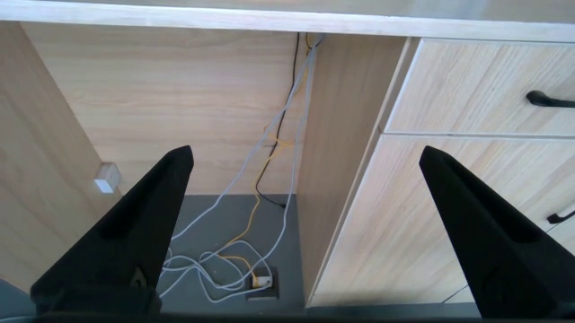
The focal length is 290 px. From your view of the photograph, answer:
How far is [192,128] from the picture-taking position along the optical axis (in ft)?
3.283

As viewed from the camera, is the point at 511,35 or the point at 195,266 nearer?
the point at 511,35

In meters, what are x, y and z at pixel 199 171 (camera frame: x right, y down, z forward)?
(-0.336, -0.001, 1.162)

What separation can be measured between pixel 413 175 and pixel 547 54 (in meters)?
0.212

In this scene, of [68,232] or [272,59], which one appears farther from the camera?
[68,232]

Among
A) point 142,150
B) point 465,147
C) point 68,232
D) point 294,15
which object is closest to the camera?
point 294,15

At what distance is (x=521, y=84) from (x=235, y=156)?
2.893 ft

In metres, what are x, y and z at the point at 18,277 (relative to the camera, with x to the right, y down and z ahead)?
(-0.676, 0.261, 0.774)

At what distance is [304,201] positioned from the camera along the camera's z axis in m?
1.029

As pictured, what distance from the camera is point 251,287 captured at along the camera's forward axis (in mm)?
1050

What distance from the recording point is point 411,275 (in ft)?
2.539

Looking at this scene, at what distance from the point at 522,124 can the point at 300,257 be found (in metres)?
0.852

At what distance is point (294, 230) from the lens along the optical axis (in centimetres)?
118.0

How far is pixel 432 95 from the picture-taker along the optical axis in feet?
1.168

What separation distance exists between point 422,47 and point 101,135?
1.027 meters

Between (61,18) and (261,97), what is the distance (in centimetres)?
66.2

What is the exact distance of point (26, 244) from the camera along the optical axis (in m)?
0.789

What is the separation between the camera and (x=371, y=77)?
0.424 meters

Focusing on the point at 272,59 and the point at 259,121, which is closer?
the point at 272,59

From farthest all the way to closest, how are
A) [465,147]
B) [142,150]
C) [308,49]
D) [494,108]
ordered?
[142,150] → [308,49] → [465,147] → [494,108]

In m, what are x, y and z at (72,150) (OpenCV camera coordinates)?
(-0.659, -0.069, 0.930)

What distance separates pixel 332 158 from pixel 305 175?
1.187 feet

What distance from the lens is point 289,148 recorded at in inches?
42.35
